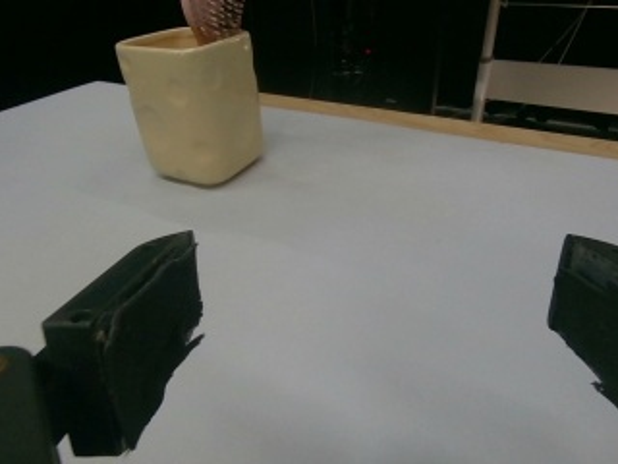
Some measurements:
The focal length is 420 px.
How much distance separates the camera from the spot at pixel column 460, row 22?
149.8 centimeters

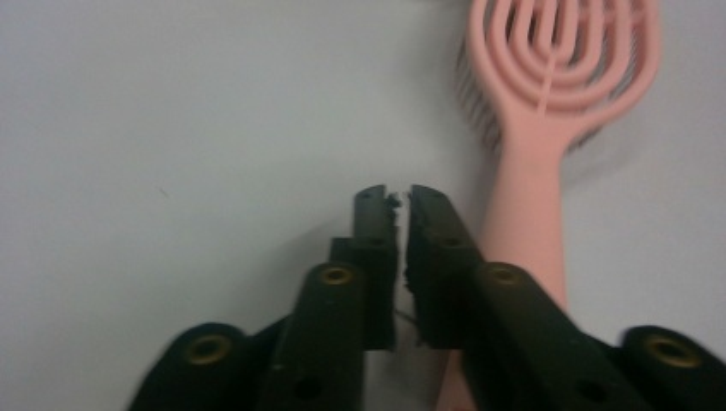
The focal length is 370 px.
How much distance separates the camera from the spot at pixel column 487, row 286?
6.9 centimeters

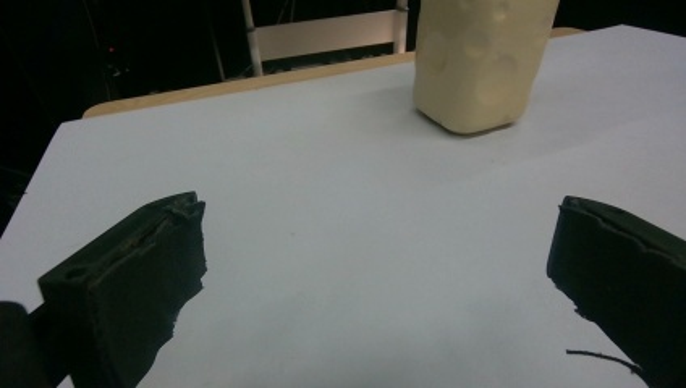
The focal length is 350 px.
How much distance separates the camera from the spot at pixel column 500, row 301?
17.7 centimeters

